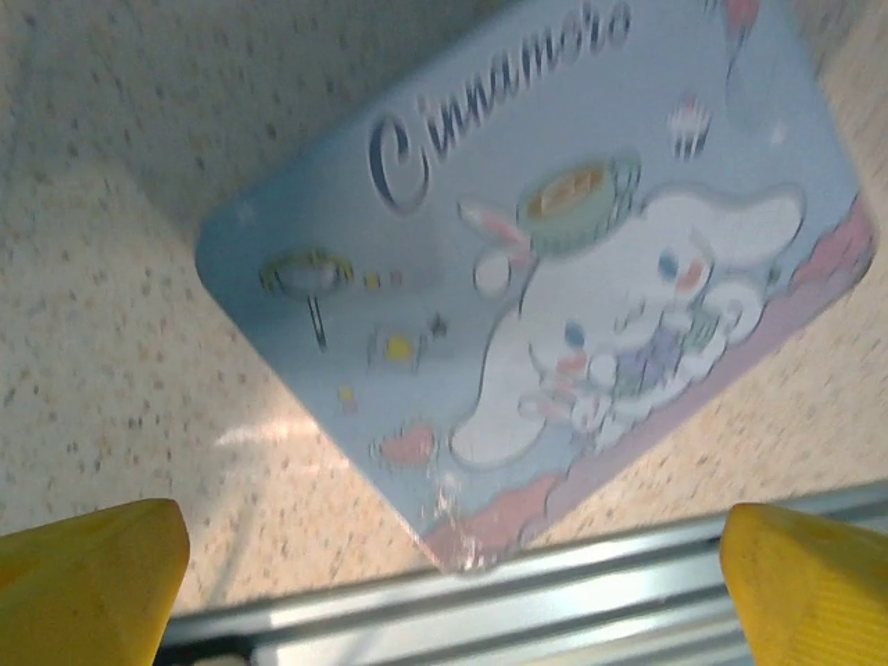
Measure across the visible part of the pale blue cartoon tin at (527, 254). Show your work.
Physical size ≈ 17.1 cm
Opposite edges: (316, 420), (799, 43)
Size in the image = √((799 - 316)² + (420 - 43)²) = 613 px
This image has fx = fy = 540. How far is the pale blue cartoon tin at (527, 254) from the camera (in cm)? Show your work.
Distance from the camera = focal length × physical size / size in the image = 540 × 17.1 / 613 = 15.1 cm
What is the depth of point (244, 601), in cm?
23.2
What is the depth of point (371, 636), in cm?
24.9
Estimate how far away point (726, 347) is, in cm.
16.7
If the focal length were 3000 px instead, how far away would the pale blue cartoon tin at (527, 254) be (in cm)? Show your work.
Distance from the camera = focal length × physical size / size in the image = 3000 × 17.1 / 613 = 83.7 cm
